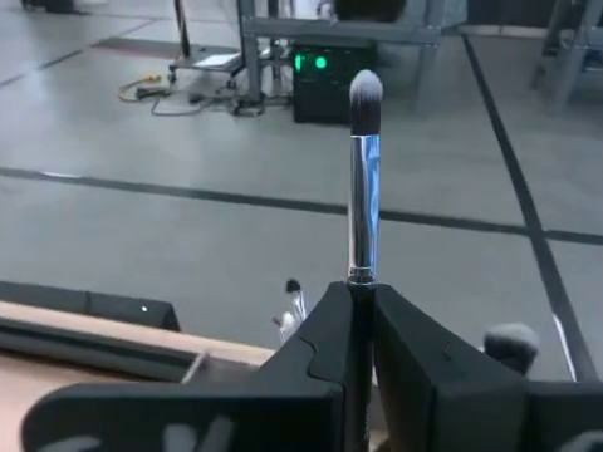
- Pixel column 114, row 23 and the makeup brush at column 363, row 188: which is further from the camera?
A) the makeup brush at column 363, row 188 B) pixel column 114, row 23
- B)
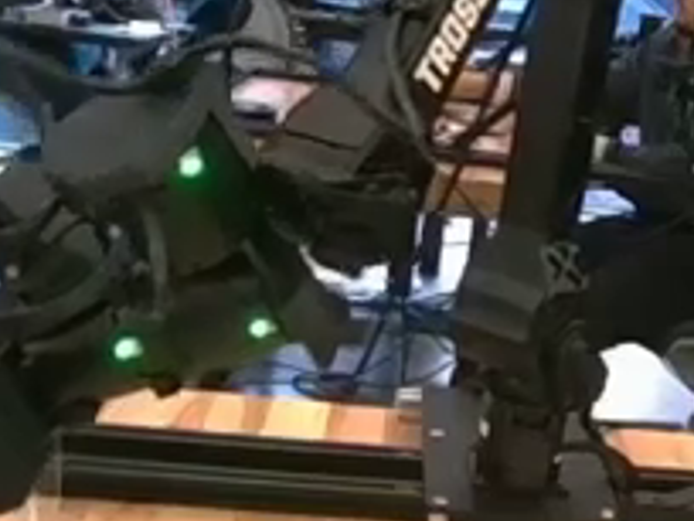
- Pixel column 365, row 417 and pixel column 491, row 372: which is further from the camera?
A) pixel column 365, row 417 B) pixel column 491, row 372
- A)
